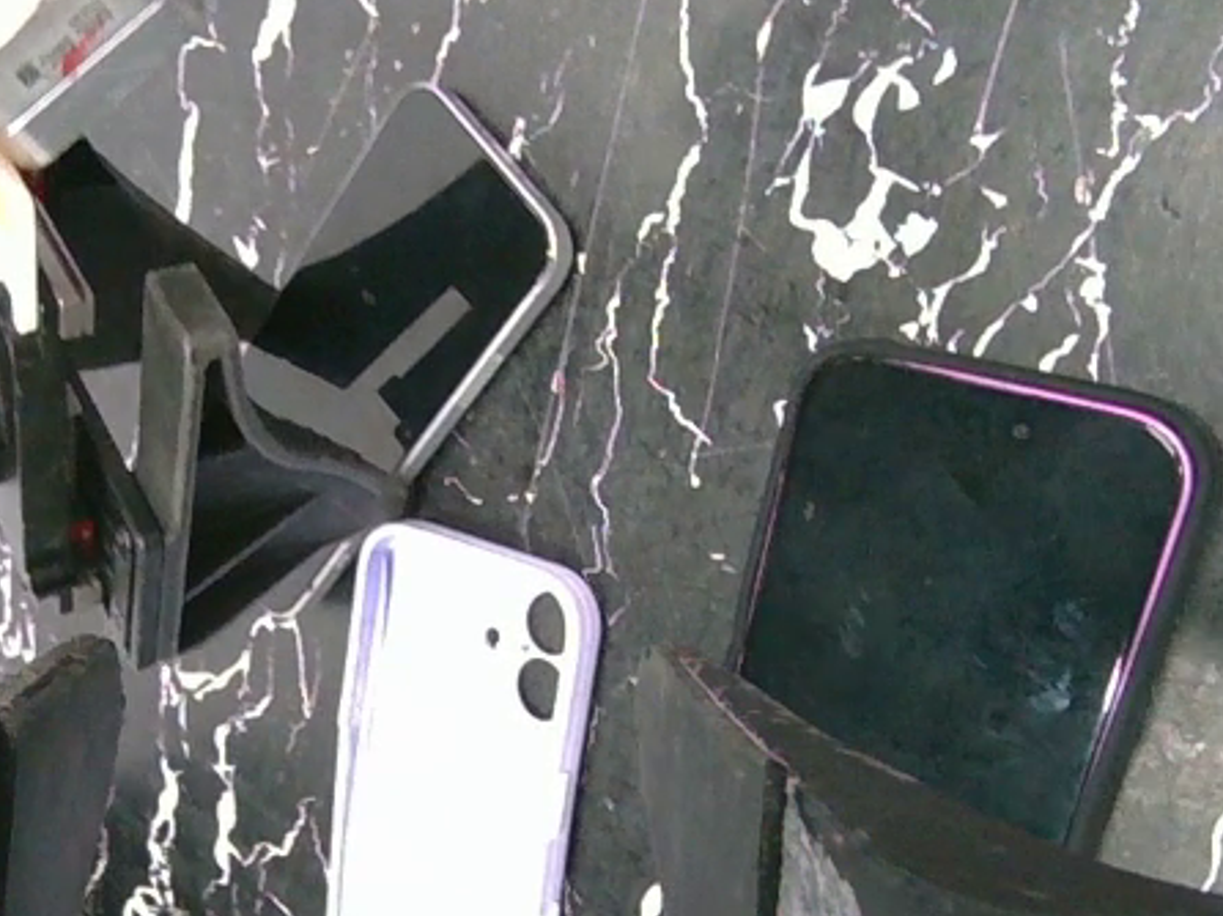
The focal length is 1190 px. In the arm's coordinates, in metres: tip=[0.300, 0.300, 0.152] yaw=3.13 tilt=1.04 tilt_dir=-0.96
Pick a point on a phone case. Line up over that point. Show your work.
Phone case: pixel (453, 763)
Going straight down, the gripper lands at: (821, 563)
Error right in the picture ≈ -0.111 m
Error up in the picture ≈ -0.066 m
Picture right, in the arm's axes = (cos(yaw), sin(yaw)) = (cos(3.13), sin(3.13)) = (-1.000, 0.012)
Picture up, in the arm's axes = (-sin(yaw), cos(yaw)) = (-0.012, -1.000)
Move = error right × picture right + error up × picture up = -0.111 × (-1.000, 0.012) + (-0.066) × (-0.012, -1.000) = (0.112, 0.065) m
Goal = tip + move = (0.300, 0.300) + (0.112, 0.065) = (0.412, 0.365) m
Distance to move = √(0.112² + 0.065²) = 0.129 m
Lined up to begin with (within 0.02 m)? 0.129 ≥ 0.02, so no
